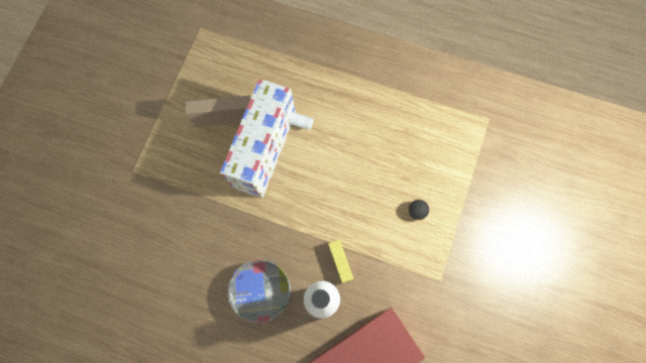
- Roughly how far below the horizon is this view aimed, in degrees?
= 75
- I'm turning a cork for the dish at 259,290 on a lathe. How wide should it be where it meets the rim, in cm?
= 11
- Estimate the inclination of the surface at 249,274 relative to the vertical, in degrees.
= 90
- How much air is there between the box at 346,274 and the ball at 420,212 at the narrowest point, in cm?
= 14
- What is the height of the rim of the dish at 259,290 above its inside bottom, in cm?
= 3
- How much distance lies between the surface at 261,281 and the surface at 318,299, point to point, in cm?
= 19
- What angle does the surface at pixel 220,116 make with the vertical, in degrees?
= 0
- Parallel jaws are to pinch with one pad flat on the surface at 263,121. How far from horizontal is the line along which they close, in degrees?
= 90
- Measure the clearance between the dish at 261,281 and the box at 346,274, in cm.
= 9
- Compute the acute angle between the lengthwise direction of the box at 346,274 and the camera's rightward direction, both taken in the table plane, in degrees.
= 71
